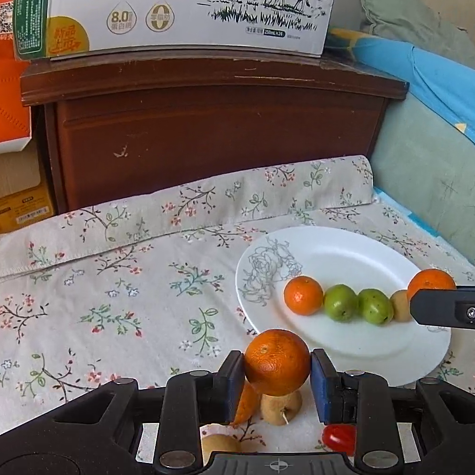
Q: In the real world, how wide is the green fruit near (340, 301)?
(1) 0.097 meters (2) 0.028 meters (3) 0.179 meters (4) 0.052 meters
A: (2) 0.028 meters
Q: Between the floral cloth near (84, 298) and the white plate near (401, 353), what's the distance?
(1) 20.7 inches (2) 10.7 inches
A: (2) 10.7 inches
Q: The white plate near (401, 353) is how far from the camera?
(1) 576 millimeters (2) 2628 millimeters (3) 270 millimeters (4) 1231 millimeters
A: (3) 270 millimeters
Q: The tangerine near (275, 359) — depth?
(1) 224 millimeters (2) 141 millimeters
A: (2) 141 millimeters
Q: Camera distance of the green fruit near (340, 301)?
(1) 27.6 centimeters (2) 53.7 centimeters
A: (1) 27.6 centimeters
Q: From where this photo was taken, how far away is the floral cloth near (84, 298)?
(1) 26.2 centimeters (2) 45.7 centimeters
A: (1) 26.2 centimeters
